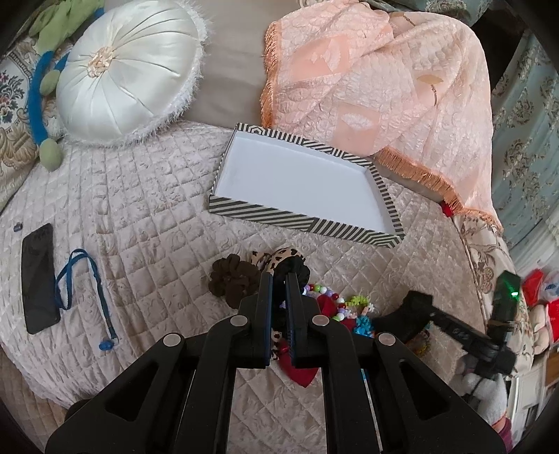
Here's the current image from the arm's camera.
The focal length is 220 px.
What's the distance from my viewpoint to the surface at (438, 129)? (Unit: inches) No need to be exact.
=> 15 in
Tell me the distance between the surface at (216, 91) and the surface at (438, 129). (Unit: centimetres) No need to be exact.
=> 57 cm
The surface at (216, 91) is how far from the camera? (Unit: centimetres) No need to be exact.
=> 43 cm
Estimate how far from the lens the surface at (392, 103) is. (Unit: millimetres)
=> 380 mm
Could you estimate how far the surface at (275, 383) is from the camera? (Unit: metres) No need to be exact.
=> 0.18 m
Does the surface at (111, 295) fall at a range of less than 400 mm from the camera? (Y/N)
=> Y
